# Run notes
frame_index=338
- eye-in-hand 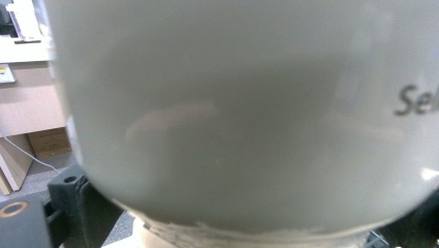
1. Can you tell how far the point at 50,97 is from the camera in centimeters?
110.1
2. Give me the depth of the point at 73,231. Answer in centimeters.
7.5
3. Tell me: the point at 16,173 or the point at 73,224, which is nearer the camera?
point at 73,224
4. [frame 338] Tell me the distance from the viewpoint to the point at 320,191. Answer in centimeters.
5.7
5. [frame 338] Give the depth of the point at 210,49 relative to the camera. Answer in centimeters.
4.7
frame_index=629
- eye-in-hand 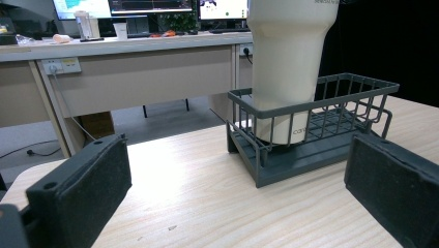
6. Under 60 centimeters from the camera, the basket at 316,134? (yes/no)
Yes
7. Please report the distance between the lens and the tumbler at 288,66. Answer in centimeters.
24.4
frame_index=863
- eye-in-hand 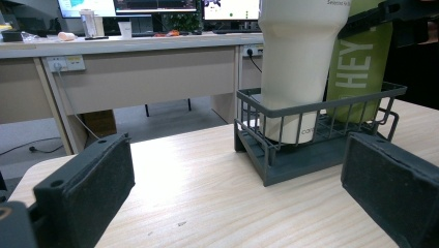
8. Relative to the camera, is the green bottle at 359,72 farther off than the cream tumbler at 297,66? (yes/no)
Yes
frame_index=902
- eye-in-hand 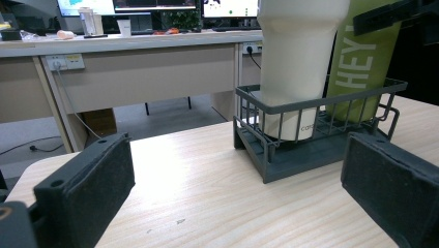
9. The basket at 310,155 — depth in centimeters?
31.1
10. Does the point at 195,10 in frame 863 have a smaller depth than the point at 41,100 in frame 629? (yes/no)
No
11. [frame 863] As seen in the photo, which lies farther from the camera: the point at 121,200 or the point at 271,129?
point at 271,129
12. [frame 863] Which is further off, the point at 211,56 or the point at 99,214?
point at 211,56
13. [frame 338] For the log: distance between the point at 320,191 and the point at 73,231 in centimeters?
8.0
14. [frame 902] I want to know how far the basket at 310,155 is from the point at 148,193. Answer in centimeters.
22.1
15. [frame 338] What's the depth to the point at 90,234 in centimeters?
7.7
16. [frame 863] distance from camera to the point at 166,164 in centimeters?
33.6
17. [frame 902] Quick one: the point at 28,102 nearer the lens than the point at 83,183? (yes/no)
No
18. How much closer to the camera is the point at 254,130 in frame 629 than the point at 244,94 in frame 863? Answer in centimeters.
5.1
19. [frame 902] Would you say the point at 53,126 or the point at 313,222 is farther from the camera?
point at 53,126
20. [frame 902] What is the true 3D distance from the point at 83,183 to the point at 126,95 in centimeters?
148.8
